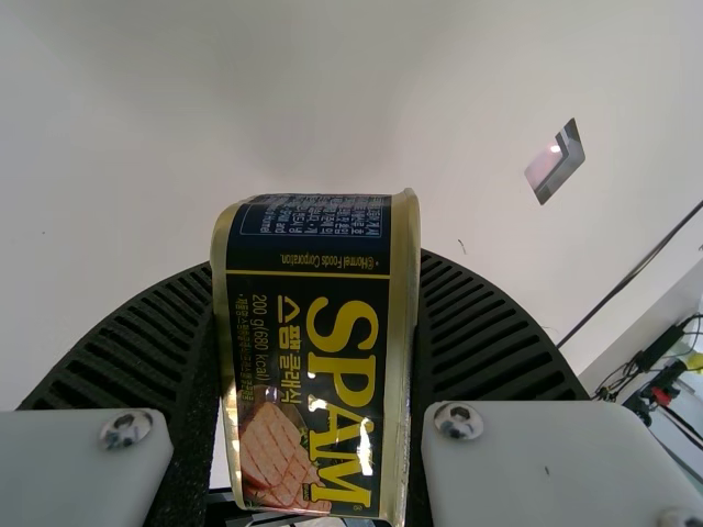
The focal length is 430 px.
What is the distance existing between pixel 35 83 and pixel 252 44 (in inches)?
2.94

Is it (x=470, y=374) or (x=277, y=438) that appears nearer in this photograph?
(x=470, y=374)

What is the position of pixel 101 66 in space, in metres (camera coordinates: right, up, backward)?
(-0.085, 0.065, -0.144)

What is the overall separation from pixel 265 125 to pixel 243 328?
4.49 inches

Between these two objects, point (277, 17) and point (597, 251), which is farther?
point (597, 251)

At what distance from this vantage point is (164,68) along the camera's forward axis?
154 mm

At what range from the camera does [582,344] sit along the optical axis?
2.413ft

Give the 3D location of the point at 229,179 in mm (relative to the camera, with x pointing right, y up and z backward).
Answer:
(-56, 35, -195)

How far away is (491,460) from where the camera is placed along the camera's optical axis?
0.06 m

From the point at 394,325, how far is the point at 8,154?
0.14 metres

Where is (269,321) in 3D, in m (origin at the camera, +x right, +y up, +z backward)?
(-0.020, -0.015, -0.103)

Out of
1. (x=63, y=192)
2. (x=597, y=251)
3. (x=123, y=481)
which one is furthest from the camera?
(x=597, y=251)

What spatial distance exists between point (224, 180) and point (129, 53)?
0.06m

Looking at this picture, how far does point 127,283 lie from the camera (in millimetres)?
199

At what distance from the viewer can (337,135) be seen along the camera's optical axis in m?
0.21

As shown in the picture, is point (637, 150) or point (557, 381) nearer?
point (557, 381)

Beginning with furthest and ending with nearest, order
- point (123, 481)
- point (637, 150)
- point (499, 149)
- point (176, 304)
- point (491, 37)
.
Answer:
point (637, 150) > point (499, 149) > point (491, 37) > point (176, 304) > point (123, 481)

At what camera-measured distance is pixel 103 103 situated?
0.15 meters

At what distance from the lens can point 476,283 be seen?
11.0 centimetres

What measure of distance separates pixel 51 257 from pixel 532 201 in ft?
1.09

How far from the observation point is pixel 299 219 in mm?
104

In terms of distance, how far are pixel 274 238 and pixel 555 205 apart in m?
0.35

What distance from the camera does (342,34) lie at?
0.18m
